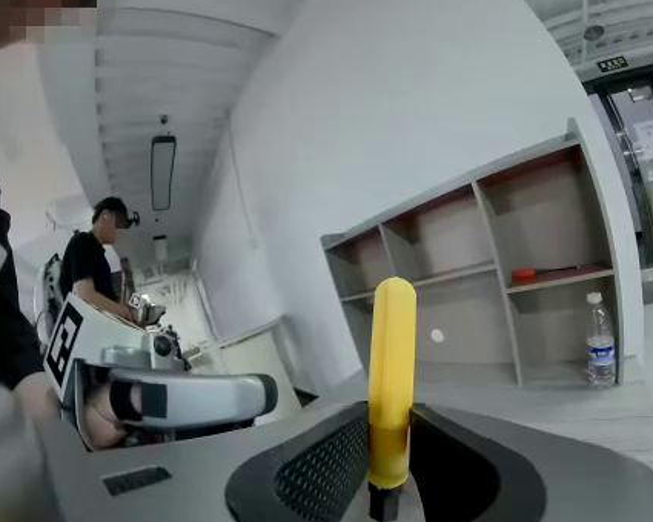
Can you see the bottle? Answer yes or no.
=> yes
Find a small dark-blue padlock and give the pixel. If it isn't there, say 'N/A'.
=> N/A
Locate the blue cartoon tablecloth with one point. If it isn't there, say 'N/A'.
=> N/A
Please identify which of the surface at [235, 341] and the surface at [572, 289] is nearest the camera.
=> That's the surface at [572, 289].
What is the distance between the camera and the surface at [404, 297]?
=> Around 10 cm.
